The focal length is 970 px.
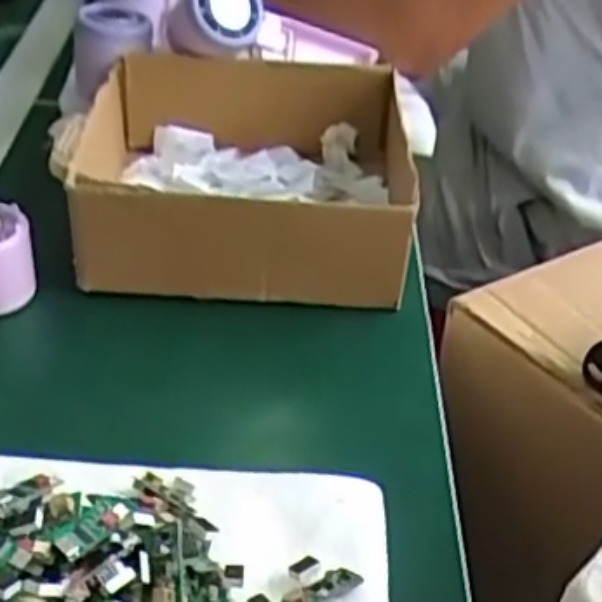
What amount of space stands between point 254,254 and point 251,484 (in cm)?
14.1

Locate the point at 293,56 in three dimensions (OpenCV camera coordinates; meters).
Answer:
(-0.006, -0.180, 0.737)

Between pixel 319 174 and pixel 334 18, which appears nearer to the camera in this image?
pixel 319 174

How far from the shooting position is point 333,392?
566 millimetres

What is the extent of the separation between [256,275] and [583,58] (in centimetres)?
47.8

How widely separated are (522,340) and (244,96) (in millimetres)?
298

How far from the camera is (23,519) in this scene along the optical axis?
0.386m

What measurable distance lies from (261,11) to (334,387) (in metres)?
0.285

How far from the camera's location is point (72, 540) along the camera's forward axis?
380 millimetres

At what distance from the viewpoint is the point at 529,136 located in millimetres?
922

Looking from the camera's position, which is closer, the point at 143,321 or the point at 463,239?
the point at 143,321

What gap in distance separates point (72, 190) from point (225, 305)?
0.363 ft

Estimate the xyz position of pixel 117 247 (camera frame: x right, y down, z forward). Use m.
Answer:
(-0.104, -0.030, 0.551)

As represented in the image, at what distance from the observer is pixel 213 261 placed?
542mm

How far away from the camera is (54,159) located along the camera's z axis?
572mm

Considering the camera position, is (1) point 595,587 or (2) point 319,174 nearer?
(1) point 595,587

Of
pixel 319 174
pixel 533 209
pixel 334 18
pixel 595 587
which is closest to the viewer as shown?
pixel 595 587

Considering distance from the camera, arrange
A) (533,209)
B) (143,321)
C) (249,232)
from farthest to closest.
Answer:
(533,209)
(143,321)
(249,232)

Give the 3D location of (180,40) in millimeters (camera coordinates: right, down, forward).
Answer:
(-85, -181, 695)

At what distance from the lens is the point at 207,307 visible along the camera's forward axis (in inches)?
22.99

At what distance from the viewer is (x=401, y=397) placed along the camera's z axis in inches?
21.61

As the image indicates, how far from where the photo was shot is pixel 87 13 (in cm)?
69.9

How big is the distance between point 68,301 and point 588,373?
11.96 inches
